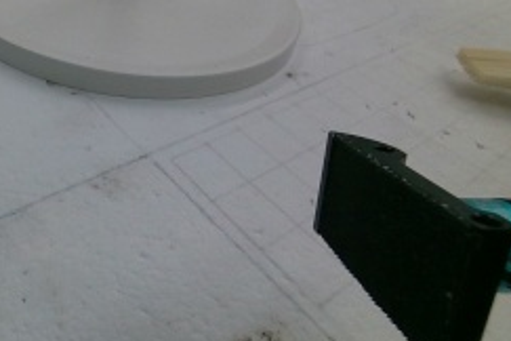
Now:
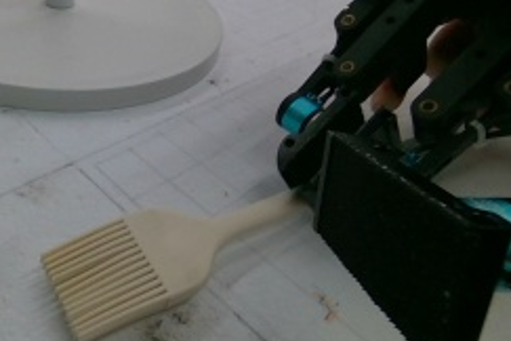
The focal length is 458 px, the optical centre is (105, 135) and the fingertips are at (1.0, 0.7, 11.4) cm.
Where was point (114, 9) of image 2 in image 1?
out of view
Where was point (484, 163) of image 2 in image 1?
out of view
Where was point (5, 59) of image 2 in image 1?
[74, 38]
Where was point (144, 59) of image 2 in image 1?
[219, 46]
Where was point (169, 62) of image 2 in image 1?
[246, 50]
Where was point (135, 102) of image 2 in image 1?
[210, 92]
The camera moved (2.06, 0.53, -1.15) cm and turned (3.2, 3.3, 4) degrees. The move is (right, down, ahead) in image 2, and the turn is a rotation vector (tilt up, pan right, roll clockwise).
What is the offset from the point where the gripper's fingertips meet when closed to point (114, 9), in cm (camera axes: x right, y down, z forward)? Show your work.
Match in image 1: out of view, so can't triangulate
Estimated depth ≈ 29.9 cm
Right of the camera = (x − centre x) × depth / focal length = (114 − 105) × 29.9 / 458 = 0.6 cm
Down from the camera = (y − centre y) × depth / focal length = (9 − 135) × 29.9 / 458 = -8.2 cm
From the fingertips = (right, down, depth) − fingertips = (0.6, -8.2, 29.9) − (1.0, 0.7, 11.4) = (-0.4, -8.9, 18.5) cm
Between the fingers? no
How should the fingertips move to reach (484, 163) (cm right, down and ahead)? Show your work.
Match in image 1: out of view, so can't triangulate
Estimated depth ≈ 22.0 cm
Right of the camera ≈ 18.4 cm
Down from the camera ≈ 1.4 cm
From the fingertips = (right, down, depth) − fingertips = (18.4, 1.4, 22.0) − (1.0, 0.7, 11.4) = (17.4, 0.7, 10.6) cm
Between the fingers? no
